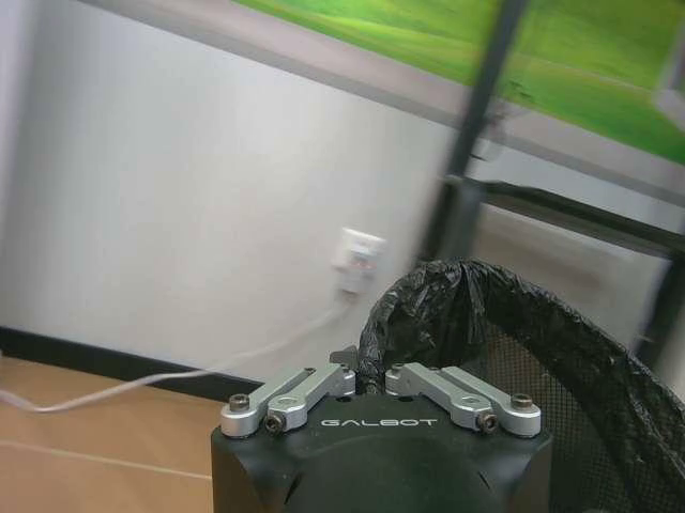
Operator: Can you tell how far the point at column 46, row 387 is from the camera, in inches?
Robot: Approximately 30.3 inches.
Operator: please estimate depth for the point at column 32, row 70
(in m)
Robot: Roughly 0.723 metres.
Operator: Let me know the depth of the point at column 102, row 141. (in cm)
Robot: It's about 76.3 centimetres away.
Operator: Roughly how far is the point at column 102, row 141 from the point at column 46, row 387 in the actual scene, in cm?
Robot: Approximately 46.4 centimetres.
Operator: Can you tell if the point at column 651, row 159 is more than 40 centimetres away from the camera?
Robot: Yes.
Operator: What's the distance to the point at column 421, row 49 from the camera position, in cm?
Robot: It's about 79.6 centimetres away.
